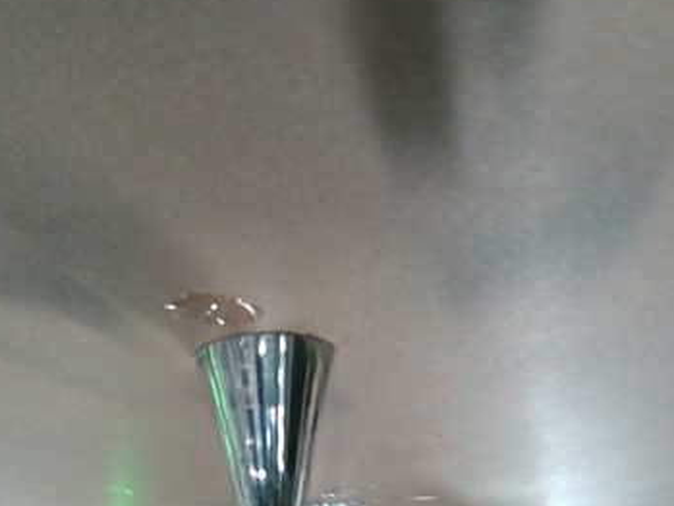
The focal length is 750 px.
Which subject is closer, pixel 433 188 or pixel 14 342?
pixel 433 188

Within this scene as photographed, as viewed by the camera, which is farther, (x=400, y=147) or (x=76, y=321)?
(x=76, y=321)

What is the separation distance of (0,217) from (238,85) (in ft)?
0.185

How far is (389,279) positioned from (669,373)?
0.153 metres

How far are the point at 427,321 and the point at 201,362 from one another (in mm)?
65

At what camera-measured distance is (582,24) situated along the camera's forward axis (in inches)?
3.84

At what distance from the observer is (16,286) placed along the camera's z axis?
0.527ft

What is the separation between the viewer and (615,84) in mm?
109

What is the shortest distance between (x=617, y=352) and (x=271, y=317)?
0.389ft

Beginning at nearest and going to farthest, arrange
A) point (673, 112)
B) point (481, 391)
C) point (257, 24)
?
point (257, 24)
point (673, 112)
point (481, 391)

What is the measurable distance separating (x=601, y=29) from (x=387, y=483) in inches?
17.17

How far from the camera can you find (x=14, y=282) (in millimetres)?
158

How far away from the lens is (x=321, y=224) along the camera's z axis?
14.4 cm

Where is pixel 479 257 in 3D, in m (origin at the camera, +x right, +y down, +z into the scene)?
(0.031, 0.001, 0.162)

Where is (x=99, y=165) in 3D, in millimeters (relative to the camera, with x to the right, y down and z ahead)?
(-37, -14, 121)

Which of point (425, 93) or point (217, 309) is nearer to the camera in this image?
point (425, 93)

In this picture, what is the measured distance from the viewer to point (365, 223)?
14.5cm

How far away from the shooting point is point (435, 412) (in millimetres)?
300

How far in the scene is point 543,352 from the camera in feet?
0.759

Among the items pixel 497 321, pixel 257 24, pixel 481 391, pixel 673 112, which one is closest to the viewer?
pixel 257 24

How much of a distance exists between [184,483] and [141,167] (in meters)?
0.347

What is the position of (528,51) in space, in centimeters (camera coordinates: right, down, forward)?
(2.6, -2.7, 10.2)

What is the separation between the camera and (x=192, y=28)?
9.4cm
